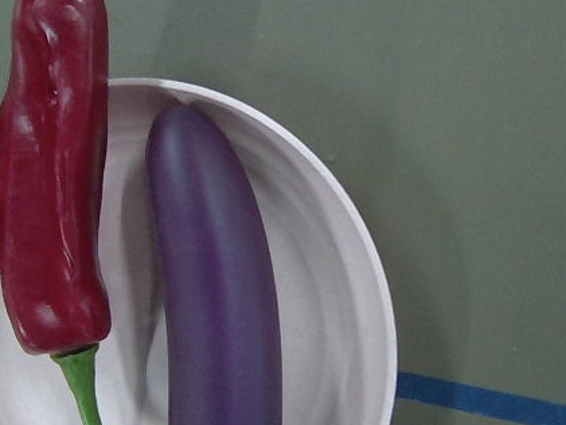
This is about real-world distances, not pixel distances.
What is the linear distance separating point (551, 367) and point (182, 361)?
0.436 feet

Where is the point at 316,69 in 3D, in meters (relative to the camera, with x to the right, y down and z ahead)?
(0.013, -0.057, 0.247)

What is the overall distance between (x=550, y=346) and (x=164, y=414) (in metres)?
0.150

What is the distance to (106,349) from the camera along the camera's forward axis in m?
0.256

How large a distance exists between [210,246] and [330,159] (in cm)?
6.3

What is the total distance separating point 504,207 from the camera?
0.231 meters

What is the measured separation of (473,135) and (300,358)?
0.352 ft

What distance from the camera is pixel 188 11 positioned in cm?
25.9

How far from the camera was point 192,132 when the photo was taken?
221 mm

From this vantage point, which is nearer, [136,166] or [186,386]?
[186,386]

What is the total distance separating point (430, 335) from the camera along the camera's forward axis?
234 millimetres

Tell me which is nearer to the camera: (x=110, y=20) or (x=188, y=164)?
(x=188, y=164)

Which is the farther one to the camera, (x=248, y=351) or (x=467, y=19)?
(x=467, y=19)

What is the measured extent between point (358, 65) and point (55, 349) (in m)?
0.154

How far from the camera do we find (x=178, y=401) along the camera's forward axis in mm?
209

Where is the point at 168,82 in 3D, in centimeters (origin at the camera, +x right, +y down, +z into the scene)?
(-4.2, -4.7, 22.9)

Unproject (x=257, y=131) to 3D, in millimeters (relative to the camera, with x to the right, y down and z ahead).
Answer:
(-9, -29, 226)

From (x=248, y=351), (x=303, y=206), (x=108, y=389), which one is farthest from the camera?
(x=108, y=389)

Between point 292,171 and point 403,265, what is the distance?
56 millimetres

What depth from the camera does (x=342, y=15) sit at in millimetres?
246

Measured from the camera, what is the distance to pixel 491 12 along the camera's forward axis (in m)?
0.235

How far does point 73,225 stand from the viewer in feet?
0.708

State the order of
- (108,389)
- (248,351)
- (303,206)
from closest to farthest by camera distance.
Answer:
(248,351), (303,206), (108,389)
